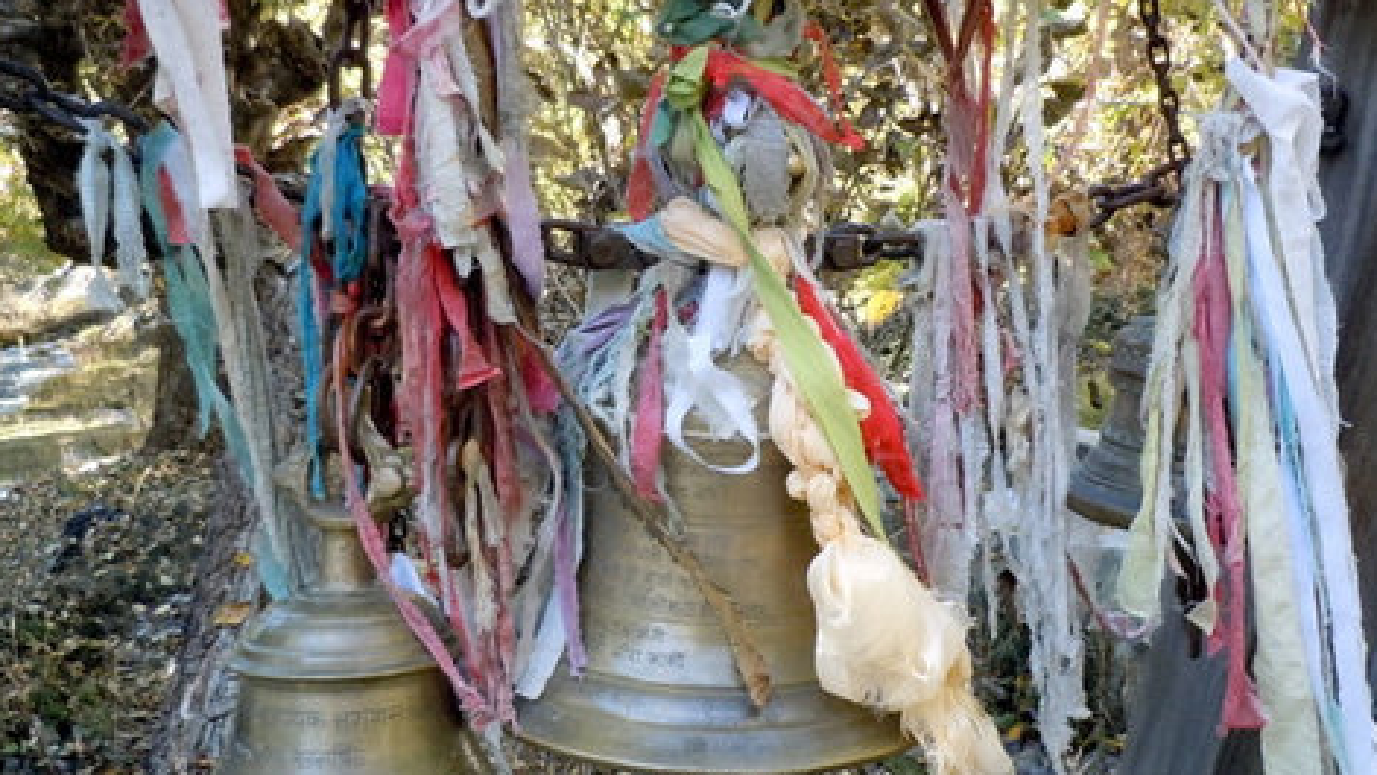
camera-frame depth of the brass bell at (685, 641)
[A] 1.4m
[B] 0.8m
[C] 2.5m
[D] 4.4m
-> A
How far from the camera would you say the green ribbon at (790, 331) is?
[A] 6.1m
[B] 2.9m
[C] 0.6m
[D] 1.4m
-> D
